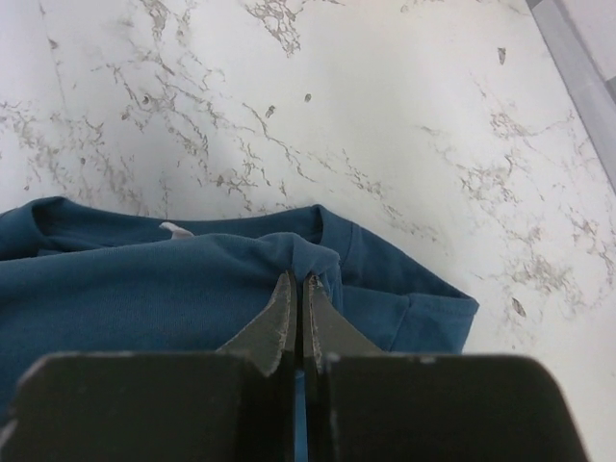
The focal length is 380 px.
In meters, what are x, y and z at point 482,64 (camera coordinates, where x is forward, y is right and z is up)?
(0.262, 0.124, 0.117)

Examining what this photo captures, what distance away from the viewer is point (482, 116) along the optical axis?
0.840ft

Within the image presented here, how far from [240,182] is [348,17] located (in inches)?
5.49

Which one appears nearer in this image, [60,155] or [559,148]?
[60,155]

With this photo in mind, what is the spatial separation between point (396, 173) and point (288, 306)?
0.535ft

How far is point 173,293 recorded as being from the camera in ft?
0.51

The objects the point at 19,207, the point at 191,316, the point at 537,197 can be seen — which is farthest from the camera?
the point at 537,197

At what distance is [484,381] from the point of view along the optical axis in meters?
0.03

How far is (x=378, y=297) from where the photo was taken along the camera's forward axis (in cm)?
21.2

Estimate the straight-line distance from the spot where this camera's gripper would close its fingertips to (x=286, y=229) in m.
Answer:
0.08

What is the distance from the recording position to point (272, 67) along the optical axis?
0.25m

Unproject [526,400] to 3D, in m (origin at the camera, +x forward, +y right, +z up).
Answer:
(0.031, 0.018, -0.014)

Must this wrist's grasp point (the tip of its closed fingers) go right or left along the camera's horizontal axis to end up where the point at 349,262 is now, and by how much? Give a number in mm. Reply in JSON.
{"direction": "right", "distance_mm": 28}

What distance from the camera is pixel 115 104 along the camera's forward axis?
24.1 centimetres

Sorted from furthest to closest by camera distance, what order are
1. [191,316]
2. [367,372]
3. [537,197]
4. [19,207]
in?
[537,197]
[19,207]
[191,316]
[367,372]

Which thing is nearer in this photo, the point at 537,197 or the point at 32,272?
the point at 32,272

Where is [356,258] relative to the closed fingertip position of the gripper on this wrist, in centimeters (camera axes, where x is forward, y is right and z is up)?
(7.6, 3.2, 0.5)

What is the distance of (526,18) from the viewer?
269 millimetres

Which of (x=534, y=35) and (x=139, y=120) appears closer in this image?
(x=139, y=120)

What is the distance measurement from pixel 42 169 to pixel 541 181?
32.4 centimetres

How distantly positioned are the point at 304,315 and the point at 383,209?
0.500 feet

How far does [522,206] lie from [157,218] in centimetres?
23.6

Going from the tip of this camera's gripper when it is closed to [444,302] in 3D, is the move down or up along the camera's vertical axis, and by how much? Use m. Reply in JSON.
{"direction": "down", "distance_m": 0.019}

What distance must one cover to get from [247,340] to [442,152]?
0.21 m

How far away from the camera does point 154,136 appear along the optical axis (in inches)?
9.44

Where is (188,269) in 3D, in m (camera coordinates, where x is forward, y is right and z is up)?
(0.158, -0.049, -0.016)

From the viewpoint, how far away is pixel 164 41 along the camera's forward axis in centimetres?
24.9
